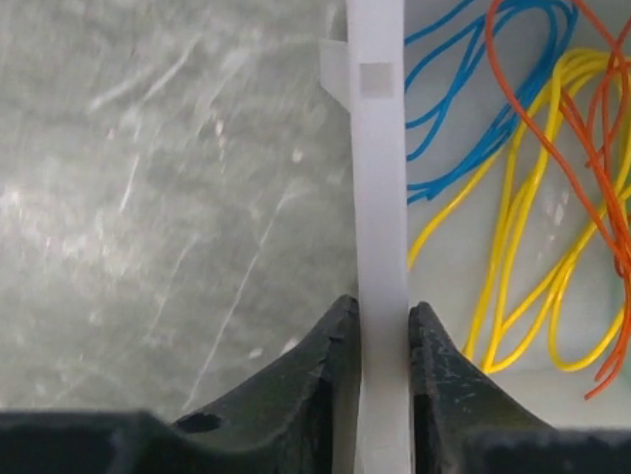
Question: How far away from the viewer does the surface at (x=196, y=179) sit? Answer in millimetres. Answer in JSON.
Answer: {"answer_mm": 214}

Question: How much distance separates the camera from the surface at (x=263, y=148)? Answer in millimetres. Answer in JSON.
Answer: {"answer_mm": 211}

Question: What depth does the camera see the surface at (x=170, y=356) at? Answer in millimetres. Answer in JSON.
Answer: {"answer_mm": 233}

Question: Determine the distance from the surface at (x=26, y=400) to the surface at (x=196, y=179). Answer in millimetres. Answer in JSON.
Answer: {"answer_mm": 103}

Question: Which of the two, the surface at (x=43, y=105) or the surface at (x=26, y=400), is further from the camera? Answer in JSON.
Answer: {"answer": "surface at (x=26, y=400)"}

